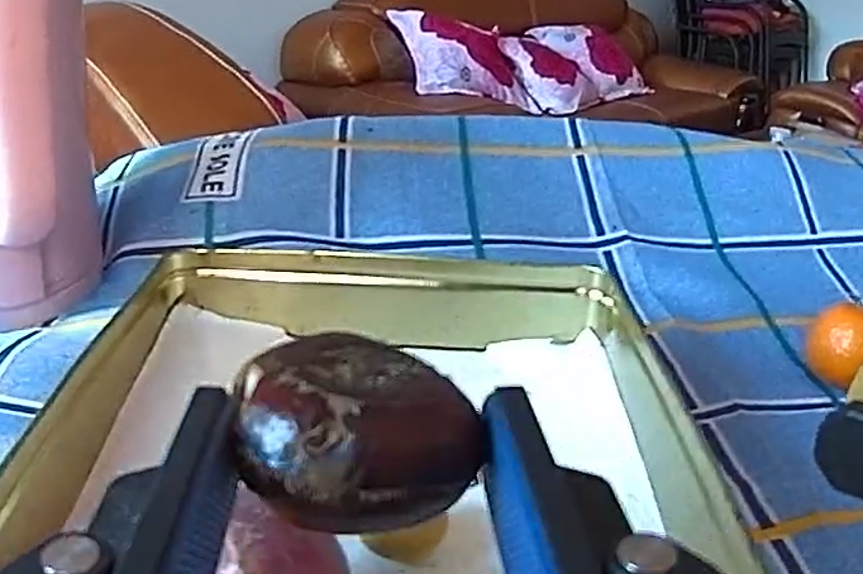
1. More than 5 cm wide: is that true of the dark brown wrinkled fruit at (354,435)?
no
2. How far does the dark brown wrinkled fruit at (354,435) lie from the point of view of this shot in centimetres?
10.3 cm
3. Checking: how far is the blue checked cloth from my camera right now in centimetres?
44.1 cm
